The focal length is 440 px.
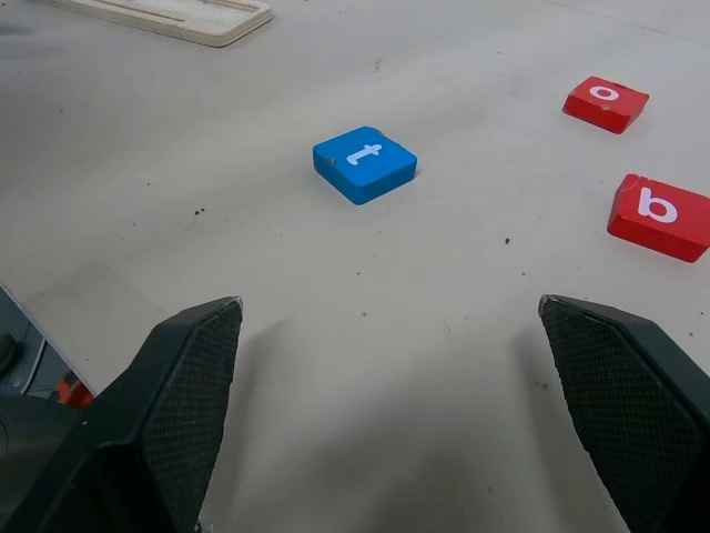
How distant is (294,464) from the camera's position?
3.88 inches

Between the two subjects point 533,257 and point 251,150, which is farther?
point 251,150

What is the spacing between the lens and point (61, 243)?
5.72 inches

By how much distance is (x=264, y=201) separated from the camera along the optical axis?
160 mm

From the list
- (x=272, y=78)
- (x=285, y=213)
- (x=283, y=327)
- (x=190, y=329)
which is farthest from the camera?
(x=272, y=78)

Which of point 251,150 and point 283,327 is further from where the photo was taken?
point 251,150

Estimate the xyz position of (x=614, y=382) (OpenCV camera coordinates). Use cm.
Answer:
(4.5, 2.0, 7.6)

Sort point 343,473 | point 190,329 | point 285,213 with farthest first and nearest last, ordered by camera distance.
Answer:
1. point 285,213
2. point 343,473
3. point 190,329

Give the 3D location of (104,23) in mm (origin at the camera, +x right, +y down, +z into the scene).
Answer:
(-156, -153, 274)

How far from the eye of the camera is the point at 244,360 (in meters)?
0.116

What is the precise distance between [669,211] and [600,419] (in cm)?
10.4

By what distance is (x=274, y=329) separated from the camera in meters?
0.123

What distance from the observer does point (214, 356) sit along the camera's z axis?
0.274 ft

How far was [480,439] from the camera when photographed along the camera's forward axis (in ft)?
0.337

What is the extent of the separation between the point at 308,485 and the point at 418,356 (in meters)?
0.042

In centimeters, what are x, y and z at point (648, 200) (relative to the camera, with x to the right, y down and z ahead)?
(10.3, -2.3, 15.3)

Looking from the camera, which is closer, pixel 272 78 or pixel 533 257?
pixel 533 257

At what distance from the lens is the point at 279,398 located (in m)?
0.109

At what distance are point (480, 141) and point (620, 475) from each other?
0.143 meters

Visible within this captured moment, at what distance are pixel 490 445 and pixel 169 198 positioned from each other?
133mm

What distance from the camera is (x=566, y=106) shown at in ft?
0.671

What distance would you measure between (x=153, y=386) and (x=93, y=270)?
0.094 meters

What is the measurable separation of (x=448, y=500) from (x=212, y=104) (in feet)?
0.612
